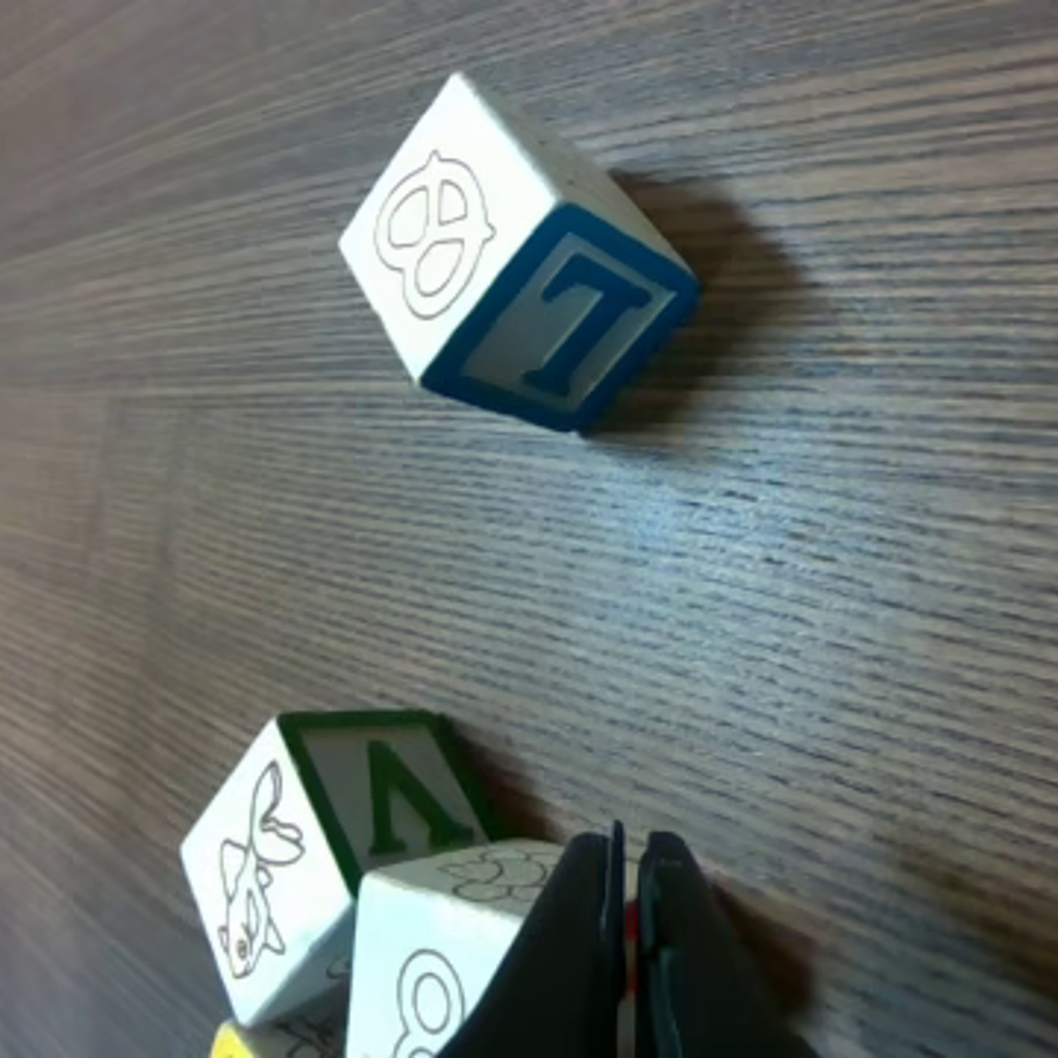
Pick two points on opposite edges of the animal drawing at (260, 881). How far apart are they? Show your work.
Physical size ~ 2.4 cm
Edge pixels: (257, 963), (264, 775)
Size in the image = sqrt((264 - 257)**2 + (963 - 775)**2) = 188 px
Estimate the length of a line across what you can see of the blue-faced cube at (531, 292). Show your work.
Physical size ~ 4.2 cm
Edge pixels: (379, 180), (637, 370)
Size in the image = sqrt((637 - 379)**2 + (370 - 180)**2) = 320 px
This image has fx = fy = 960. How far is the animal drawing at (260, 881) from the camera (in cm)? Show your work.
Distance = focal length * physical size / size in the image = 960 * 2.4 / 188 = 12.3 cm
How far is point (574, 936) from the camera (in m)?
0.070
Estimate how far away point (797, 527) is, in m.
0.117
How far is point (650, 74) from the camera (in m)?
0.141
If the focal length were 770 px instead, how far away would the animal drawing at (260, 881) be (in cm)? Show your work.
Distance = focal length * physical size / size in the image = 770 * 2.4 / 188 = 9.8 cm
